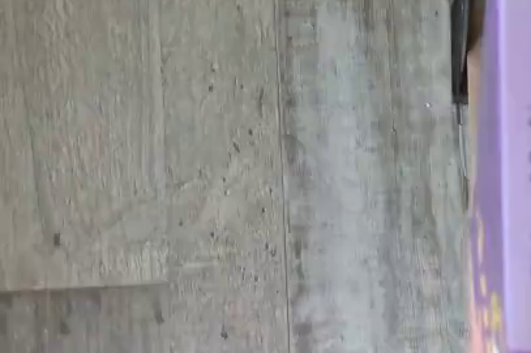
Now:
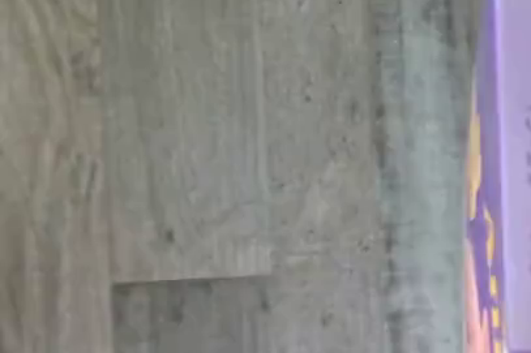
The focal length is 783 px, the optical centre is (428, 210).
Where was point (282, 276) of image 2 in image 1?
[178, 284]
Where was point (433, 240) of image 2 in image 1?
[347, 244]
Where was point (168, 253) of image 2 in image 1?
[55, 259]
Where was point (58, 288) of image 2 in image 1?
out of view
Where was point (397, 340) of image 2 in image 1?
out of view
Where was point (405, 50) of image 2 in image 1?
[317, 34]
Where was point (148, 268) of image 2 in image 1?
[32, 274]
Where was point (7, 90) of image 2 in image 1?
out of view
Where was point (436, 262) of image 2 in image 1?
[350, 268]
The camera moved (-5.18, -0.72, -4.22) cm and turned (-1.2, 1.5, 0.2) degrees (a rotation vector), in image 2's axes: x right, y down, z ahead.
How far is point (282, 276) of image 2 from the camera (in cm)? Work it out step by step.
Match in image 1: (178, 284)
Lens distortion: small
Without the rotation = (178, 284) rotated by (1.2, -1.5, -0.2) degrees = (156, 269)
Shift in x = 156 - 282 = -126 px
Pixels from centre = 156 - 428 = -272 px
Depth = (focal length * move right - pixels from centre * move ahead) / shift = (783 * (-5.18) - (-272) * (-4.22)) / (-126) = (-4055.94 - 1147.84) / (-126) = -5203.78 / (-126) = 41.3 cm
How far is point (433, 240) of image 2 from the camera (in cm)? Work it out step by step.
Match in image 1: (347, 244)
Lens distortion: small
Without the rotation = (347, 244) rotated by (1.2, -1.5, -0.2) degrees = (326, 228)
Shift in x = 326 - 433 = -107 px
Pixels from centre = 326 - 428 = -102 px
Depth = (focal length * move right - pixels from centre * move ahead) / shift = (783 * (-5.18) - (-102) * (-4.22)) / (-107) = (-4055.94 - 430.44) / (-107) = -4486.38 / (-107) = 41.9 cm
